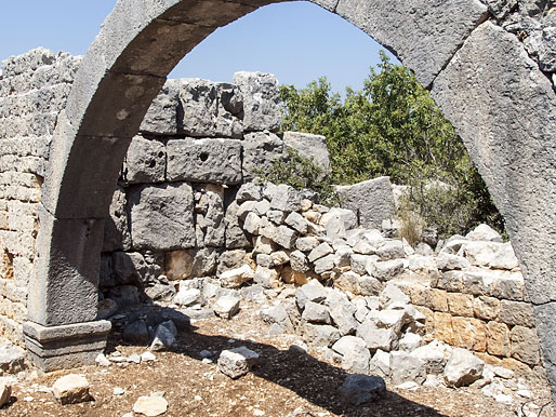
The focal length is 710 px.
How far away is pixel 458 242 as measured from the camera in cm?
704

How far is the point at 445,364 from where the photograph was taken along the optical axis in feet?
19.0

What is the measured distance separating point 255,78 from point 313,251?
2439 mm

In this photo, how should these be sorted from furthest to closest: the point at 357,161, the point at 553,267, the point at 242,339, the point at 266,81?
the point at 357,161, the point at 266,81, the point at 242,339, the point at 553,267

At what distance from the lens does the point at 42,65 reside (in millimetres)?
6307

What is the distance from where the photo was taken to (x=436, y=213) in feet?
30.1

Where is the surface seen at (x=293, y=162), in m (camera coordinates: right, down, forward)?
(0.20, -0.58, 8.97)

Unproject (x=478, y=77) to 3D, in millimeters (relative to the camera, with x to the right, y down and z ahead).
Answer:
(841, -551, 2979)

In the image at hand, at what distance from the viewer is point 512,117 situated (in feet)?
9.44

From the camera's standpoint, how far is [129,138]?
600cm

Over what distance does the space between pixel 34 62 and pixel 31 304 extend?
7.20 ft

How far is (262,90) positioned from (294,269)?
7.87 ft

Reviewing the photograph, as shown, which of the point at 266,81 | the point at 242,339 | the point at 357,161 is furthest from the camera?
the point at 357,161

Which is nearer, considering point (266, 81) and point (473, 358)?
point (473, 358)

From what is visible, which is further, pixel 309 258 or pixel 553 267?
pixel 309 258

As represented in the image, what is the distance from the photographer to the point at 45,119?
607 cm

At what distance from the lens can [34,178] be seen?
20.7ft

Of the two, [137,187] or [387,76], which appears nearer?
[137,187]

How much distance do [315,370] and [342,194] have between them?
3475 millimetres

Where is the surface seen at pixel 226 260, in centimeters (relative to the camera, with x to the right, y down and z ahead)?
(-62, 64, 857)

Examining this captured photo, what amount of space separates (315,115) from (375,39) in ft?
45.6

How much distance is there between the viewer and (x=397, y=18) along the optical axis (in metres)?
3.24

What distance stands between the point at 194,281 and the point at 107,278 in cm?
106
